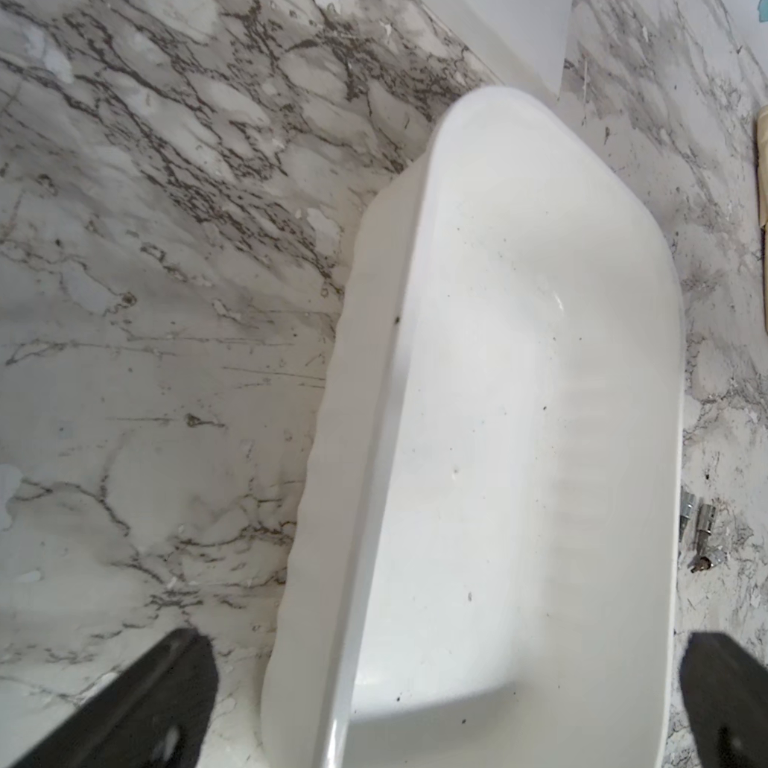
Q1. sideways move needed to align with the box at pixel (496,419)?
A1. right 1.0 inches

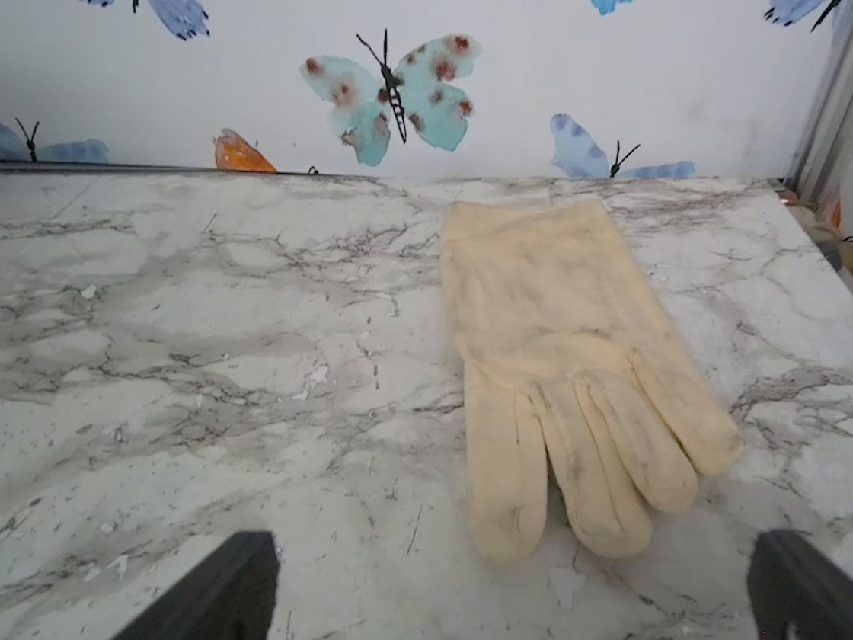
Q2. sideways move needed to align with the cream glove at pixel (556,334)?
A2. right 1.2 inches

